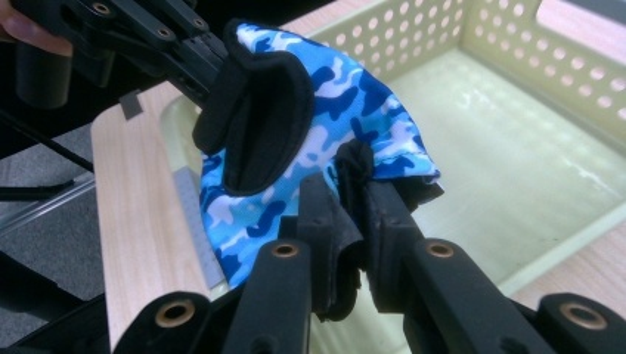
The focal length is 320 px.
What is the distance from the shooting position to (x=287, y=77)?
0.323 ft

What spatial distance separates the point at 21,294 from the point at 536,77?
2.044ft

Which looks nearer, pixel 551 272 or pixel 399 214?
pixel 399 214

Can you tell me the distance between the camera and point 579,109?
24.6 centimetres

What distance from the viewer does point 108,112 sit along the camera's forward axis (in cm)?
37.2

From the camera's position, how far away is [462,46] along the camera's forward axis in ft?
1.035

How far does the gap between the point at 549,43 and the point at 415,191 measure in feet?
0.785

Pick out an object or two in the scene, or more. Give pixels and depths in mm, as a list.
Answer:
- glove (325,126): 96 mm

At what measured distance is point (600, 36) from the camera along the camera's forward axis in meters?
0.285

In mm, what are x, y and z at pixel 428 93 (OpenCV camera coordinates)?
(107, -76, 293)

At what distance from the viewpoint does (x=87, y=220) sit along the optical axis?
3.657ft

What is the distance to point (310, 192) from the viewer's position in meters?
0.084

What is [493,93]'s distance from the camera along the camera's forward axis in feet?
0.913

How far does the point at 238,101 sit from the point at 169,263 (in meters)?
0.183

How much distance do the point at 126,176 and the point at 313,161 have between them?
11.01 inches

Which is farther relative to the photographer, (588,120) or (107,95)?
(107,95)

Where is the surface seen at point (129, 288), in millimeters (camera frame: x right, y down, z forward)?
(-141, 86, 246)
